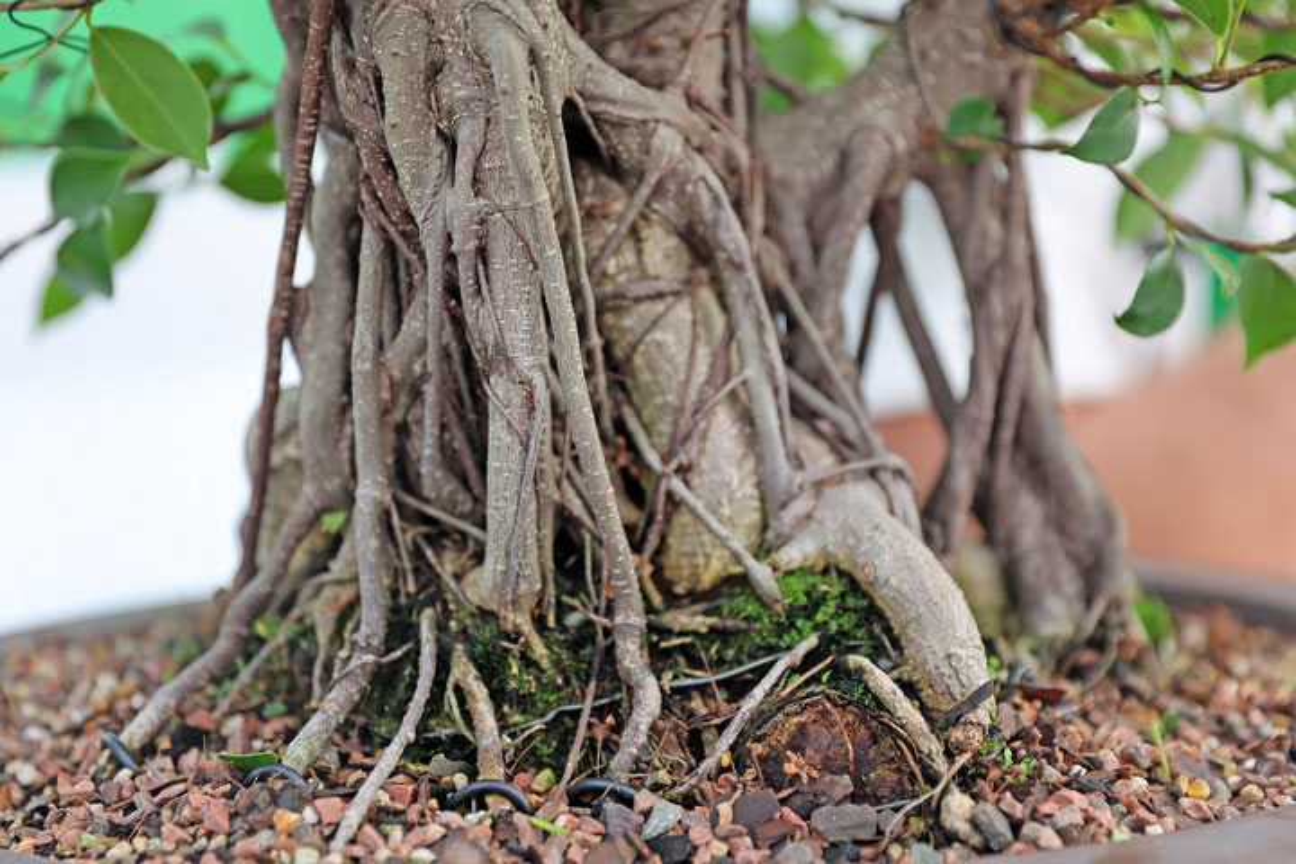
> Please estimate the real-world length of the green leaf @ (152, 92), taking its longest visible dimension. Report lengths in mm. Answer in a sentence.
I'd say 45 mm.
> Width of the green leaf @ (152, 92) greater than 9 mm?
Yep
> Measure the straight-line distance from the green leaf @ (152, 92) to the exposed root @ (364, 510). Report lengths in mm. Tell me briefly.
Somewhere around 121 mm.
